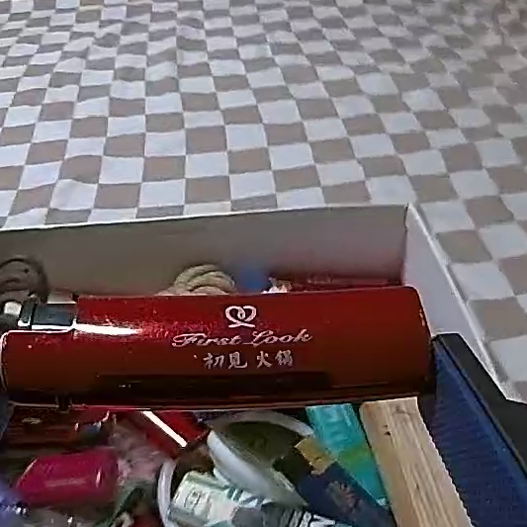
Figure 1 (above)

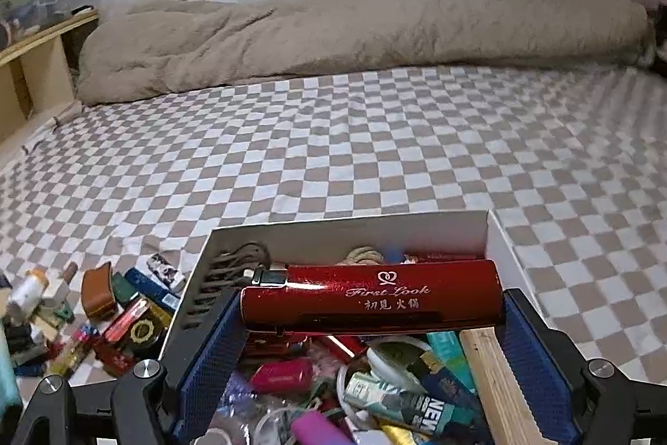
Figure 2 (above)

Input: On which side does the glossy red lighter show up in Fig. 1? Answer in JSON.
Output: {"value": "right"}
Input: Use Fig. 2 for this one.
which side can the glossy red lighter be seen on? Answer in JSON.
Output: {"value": "right"}
